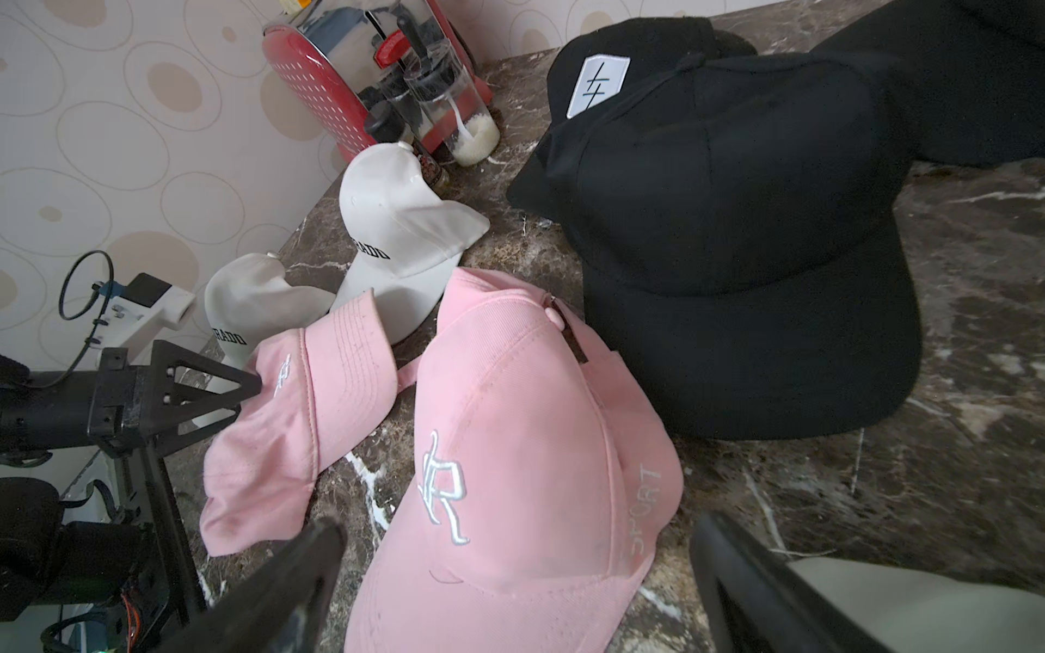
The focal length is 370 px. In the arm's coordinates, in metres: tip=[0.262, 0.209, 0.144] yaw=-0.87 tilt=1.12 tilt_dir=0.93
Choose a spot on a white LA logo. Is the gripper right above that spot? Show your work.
White LA logo: pixel (437, 466)
Spot straight below the gripper: (595, 556)
Error right in the picture ≈ -0.069 m
Error up in the picture ≈ 0.035 m
Picture right, in the arm's axes = (cos(yaw), sin(yaw)) = (cos(-0.87), sin(-0.87)) = (0.645, -0.764)
Picture up, in the arm's axes = (-sin(yaw), cos(yaw)) = (0.764, 0.645)
Move = error right × picture right + error up × picture up = -0.069 × (0.645, -0.764) + 0.035 × (0.764, 0.645) = (-0.018, 0.075) m
Target = tip + move = (0.262, 0.209) + (-0.018, 0.075) = (0.244, 0.284) m
Length of the move = √((-0.018)² + 0.075²) = 0.077 m
Lined up (within 0.02 m)? 0.077 ≥ 0.02, so no
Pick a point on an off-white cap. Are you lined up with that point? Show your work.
Off-white cap: pixel (411, 232)
Spot straight below the gripper: (595, 556)
Error right in the picture ≈ -0.141 m
Error up in the picture ≈ 0.237 m
Picture right, in the arm's axes = (cos(yaw), sin(yaw)) = (cos(-0.87), sin(-0.87)) = (0.645, -0.764)
Picture up, in the arm's axes = (-sin(yaw), cos(yaw)) = (0.764, 0.645)
Move = error right × picture right + error up × picture up = -0.141 × (0.645, -0.764) + 0.237 × (0.764, 0.645) = (0.090, 0.261) m
Target = tip + move = (0.262, 0.209) + (0.090, 0.261) = (0.352, 0.470) m
Length of the move = √(0.090² + 0.261²) = 0.276 m
Lined up (within 0.02 m)? 0.276 ≥ 0.02, so no
